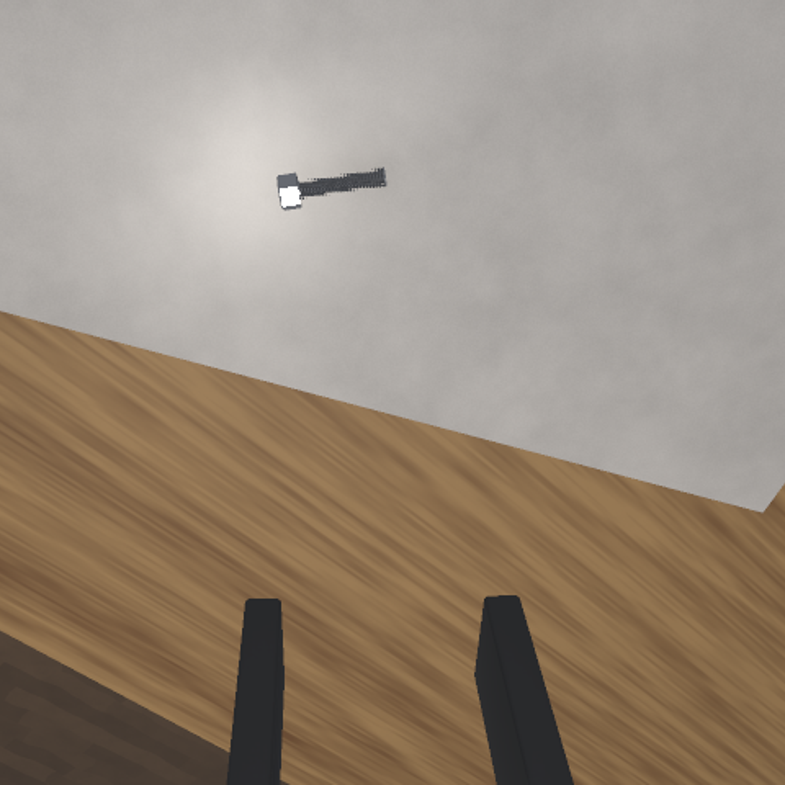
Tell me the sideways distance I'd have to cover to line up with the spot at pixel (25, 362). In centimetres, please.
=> 14 cm to the left.
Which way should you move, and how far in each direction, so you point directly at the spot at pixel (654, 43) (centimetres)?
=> 12 cm to the right, 6 cm up.
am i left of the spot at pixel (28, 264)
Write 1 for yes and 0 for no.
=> 0
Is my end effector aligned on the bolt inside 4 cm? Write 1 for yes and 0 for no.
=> 1
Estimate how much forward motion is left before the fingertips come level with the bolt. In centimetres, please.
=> 22 cm.
